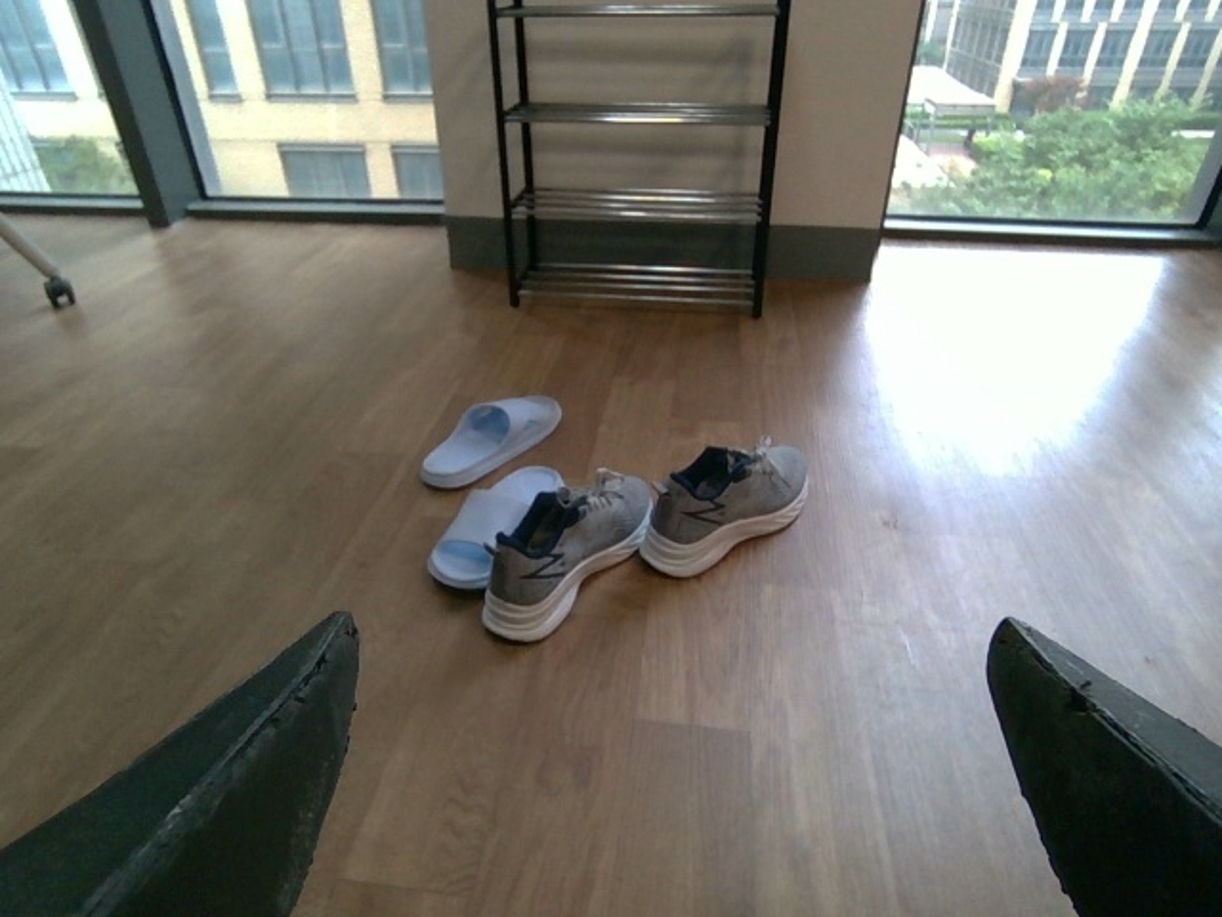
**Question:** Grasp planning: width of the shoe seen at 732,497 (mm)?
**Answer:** 108 millimetres.

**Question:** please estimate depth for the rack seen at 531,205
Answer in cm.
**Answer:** 158.2 centimetres.

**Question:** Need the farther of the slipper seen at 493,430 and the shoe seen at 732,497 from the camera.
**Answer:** The slipper.

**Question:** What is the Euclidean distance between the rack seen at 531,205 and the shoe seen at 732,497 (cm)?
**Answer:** 97.2 centimetres.

